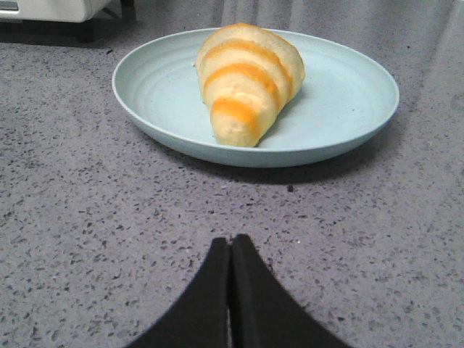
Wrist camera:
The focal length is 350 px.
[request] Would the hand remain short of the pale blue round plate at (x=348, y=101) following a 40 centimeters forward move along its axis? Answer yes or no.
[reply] No
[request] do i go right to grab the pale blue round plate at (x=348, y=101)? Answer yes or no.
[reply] Yes
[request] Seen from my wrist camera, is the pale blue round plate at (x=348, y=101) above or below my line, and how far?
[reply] Move 2.0 centimeters up.
